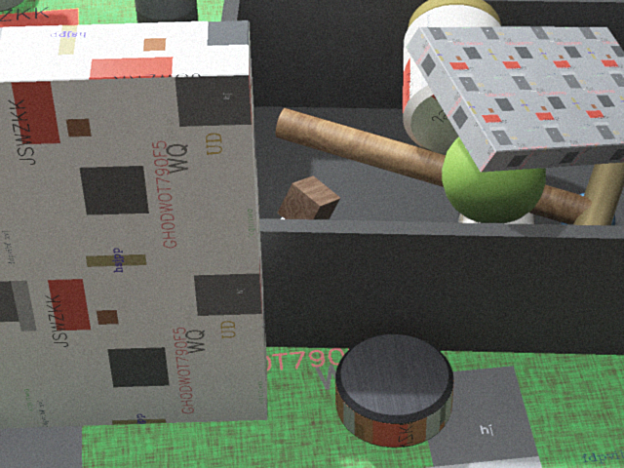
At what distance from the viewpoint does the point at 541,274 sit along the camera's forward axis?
1.125 m

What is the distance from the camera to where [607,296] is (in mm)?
1137

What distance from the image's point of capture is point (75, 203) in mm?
989

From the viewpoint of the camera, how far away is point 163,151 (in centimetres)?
96.2

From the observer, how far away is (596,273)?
112.2 cm

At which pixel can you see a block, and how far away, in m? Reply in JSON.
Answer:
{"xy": [308, 201], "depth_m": 1.175}

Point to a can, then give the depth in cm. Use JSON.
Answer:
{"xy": [394, 390], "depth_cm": 111.1}

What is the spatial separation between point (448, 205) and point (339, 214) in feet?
0.296

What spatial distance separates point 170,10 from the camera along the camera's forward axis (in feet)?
4.342

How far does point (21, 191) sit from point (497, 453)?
385 mm

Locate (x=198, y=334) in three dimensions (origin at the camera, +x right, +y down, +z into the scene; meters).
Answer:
(-0.078, 0.069, 1.074)

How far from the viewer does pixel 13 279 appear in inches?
40.67

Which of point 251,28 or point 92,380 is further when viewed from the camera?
point 251,28

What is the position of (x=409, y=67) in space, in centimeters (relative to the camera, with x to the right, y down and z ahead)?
(7.7, -13.0, 122.9)

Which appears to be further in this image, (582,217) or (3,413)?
(582,217)

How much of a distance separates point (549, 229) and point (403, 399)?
0.517 feet

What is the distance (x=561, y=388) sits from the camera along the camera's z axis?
1156 millimetres

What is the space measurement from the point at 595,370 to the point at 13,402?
42.7 centimetres

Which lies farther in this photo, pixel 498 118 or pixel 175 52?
pixel 498 118
